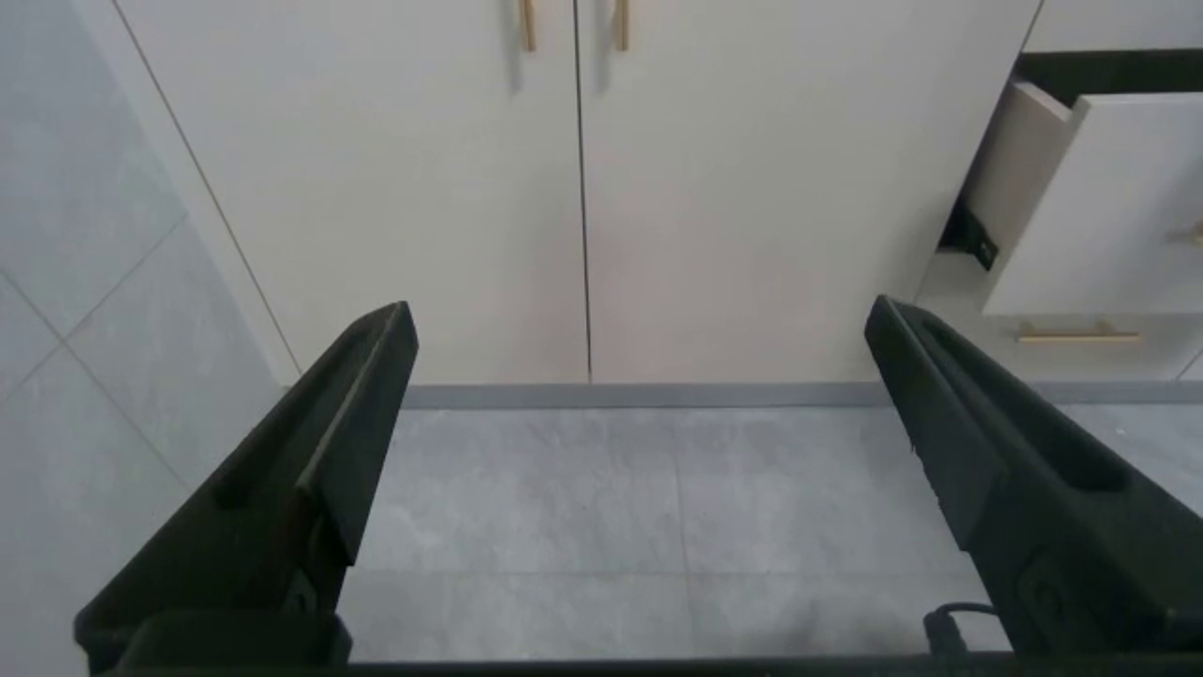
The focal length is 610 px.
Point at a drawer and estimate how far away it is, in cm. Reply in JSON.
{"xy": [1083, 187], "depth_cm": 54.1}
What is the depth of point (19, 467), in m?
0.50
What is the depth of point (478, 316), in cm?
80.6
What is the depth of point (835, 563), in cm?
79.8
